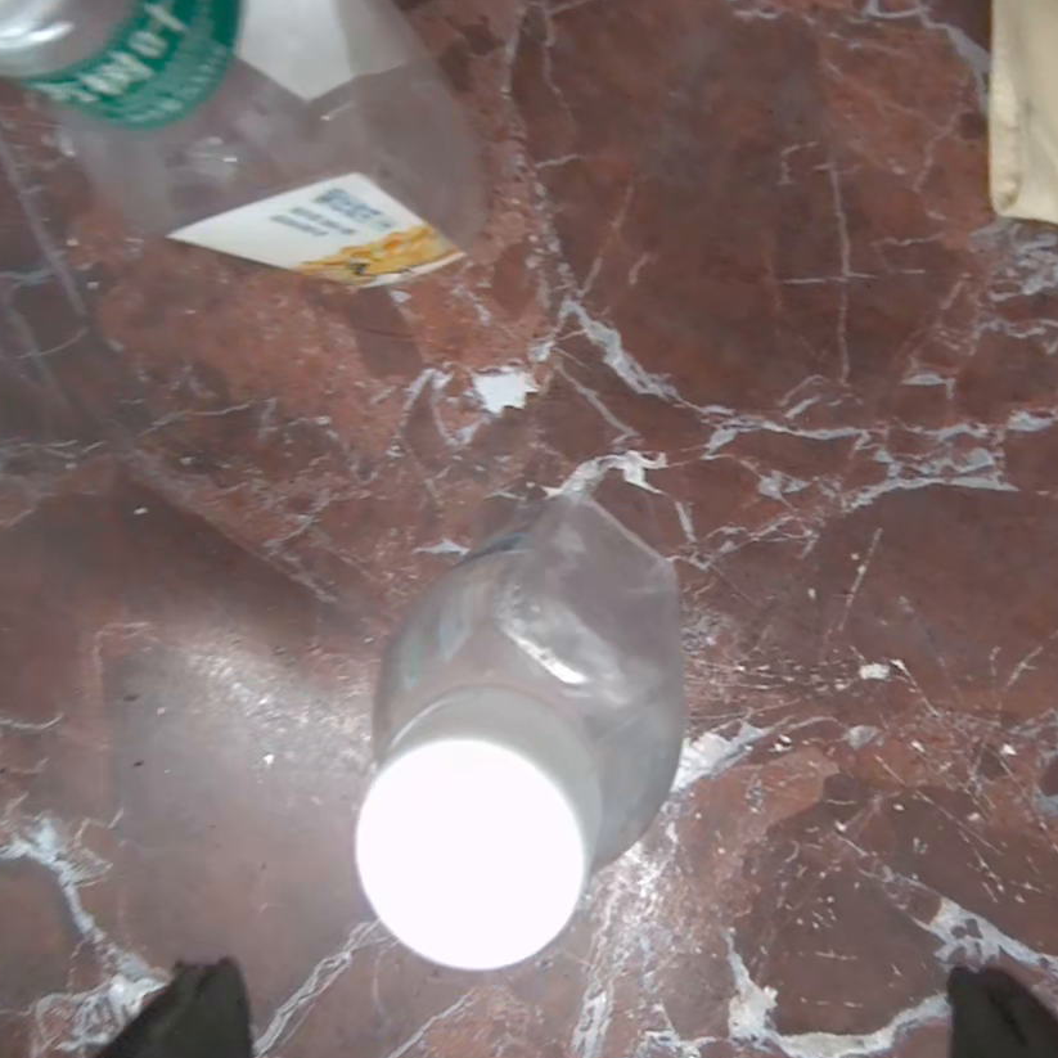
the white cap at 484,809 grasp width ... 3.8 cm.
